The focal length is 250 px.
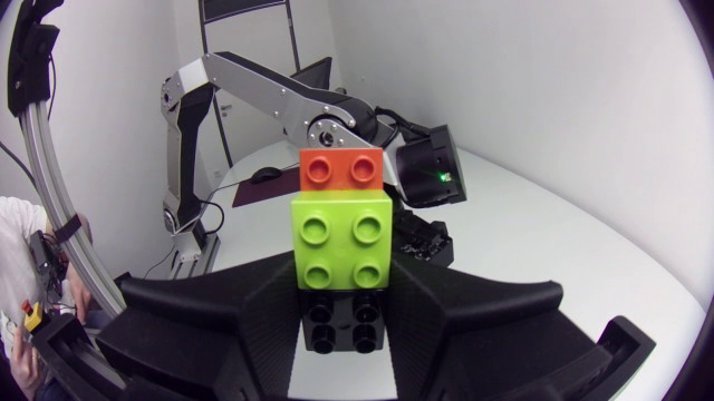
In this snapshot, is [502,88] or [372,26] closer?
[502,88]

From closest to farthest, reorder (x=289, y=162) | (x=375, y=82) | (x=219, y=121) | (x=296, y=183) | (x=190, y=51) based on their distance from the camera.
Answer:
(x=296, y=183) < (x=289, y=162) < (x=375, y=82) < (x=190, y=51) < (x=219, y=121)

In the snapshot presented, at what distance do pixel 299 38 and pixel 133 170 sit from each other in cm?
208.0

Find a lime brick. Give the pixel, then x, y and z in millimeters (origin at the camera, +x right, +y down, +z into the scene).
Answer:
[339,241], at (-3, 19, 87)

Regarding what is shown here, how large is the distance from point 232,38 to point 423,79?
222.2cm

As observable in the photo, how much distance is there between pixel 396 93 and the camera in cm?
142.4

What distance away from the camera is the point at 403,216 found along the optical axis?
0.238 metres

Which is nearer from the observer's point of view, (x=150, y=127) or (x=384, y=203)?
(x=384, y=203)

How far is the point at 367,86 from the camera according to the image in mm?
1886

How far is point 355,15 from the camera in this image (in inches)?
64.15

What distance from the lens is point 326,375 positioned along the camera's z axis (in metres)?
0.253

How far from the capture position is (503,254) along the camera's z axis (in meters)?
0.393

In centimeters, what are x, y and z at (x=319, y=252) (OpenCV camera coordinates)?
(-1.0, 2.3, 8.8)

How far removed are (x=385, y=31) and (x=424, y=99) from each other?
523 millimetres

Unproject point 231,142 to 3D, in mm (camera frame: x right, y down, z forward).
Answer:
(-1366, -538, 2746)

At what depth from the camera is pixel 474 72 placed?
74.5 cm

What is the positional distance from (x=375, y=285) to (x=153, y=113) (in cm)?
228.7

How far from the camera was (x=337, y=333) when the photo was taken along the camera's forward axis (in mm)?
89
